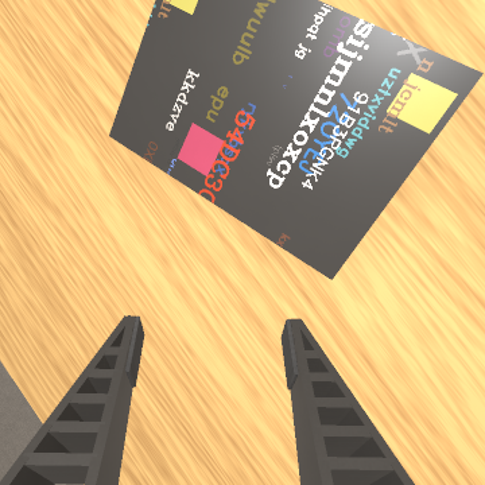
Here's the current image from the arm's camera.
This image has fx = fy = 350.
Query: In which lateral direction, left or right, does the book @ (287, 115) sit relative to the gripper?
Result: right
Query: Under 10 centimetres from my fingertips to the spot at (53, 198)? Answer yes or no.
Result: no
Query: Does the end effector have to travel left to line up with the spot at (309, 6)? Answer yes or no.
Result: no
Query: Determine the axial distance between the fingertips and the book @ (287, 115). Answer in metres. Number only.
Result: 0.160
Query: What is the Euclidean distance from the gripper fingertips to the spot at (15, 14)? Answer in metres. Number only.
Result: 0.397
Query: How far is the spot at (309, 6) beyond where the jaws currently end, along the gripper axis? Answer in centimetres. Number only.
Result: 19.1
